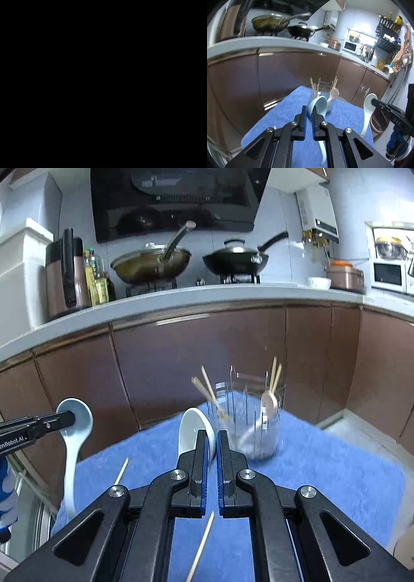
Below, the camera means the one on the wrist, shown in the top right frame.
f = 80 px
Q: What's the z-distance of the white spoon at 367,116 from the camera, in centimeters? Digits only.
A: 15.2
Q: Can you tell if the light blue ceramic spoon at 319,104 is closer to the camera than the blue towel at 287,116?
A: yes
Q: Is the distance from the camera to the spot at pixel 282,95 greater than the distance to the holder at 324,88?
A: yes
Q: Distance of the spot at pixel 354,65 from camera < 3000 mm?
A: yes
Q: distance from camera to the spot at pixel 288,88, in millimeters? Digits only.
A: 556
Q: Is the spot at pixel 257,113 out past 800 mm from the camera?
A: no
